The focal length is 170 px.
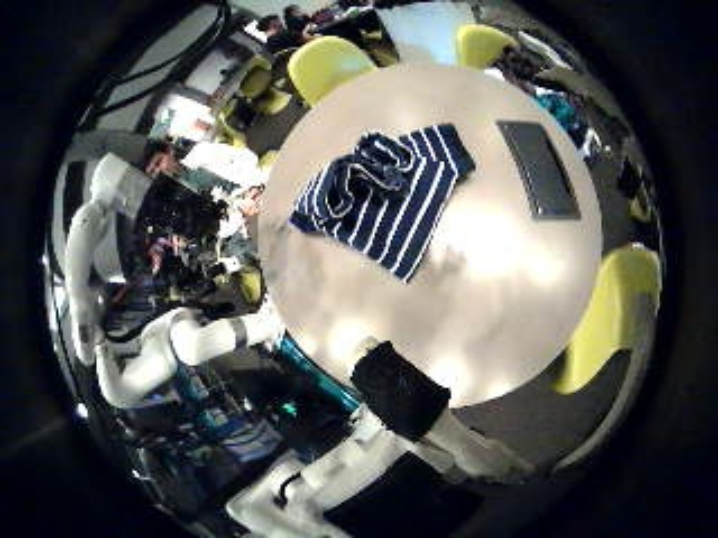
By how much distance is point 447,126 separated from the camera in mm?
235

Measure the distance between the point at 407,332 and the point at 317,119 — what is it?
2.067ft

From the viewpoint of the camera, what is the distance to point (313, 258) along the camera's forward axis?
396 millimetres

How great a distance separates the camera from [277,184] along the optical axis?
47.6 cm

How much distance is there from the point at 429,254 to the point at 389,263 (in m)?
0.076

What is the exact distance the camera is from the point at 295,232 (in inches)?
16.83

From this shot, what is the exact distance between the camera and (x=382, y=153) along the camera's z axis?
202 millimetres

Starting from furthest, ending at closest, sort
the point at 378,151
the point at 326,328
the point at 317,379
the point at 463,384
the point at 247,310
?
the point at 247,310 → the point at 317,379 → the point at 326,328 → the point at 463,384 → the point at 378,151

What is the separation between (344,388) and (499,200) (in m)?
0.573

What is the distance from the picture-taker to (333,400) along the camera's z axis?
1.404 ft

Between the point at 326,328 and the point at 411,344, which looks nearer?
the point at 411,344

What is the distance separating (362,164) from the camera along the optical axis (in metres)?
0.187

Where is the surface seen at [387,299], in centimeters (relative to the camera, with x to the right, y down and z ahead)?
(6.4, 6.5, 31.3)

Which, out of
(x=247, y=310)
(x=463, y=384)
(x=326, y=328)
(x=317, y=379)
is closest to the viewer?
(x=463, y=384)

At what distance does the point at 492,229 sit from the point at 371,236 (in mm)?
210

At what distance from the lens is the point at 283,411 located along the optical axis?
374 mm

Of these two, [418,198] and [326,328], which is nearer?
[418,198]

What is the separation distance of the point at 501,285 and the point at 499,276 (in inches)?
0.61

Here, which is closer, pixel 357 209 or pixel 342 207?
pixel 342 207

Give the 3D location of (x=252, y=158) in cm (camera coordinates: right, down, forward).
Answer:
(-57.5, -61.1, 77.4)

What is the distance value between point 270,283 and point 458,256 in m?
0.474

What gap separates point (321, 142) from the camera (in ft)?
1.328

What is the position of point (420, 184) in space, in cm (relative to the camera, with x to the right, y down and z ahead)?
(10.1, -12.0, 23.0)
